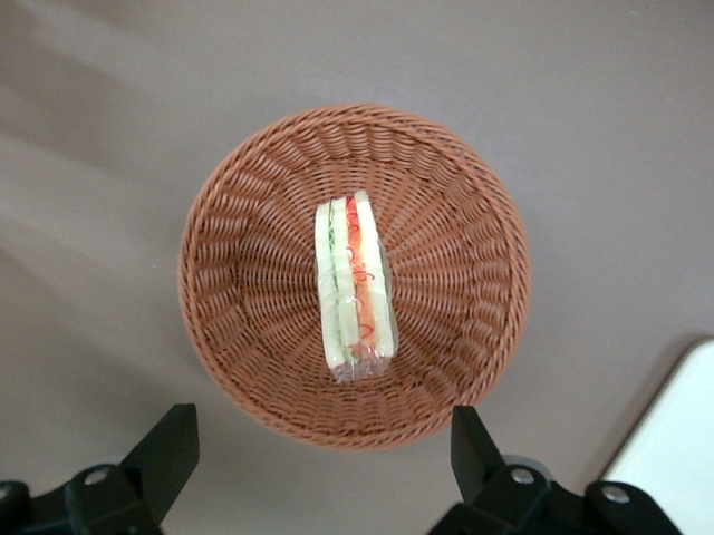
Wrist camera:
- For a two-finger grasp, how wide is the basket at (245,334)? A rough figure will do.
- 29 cm
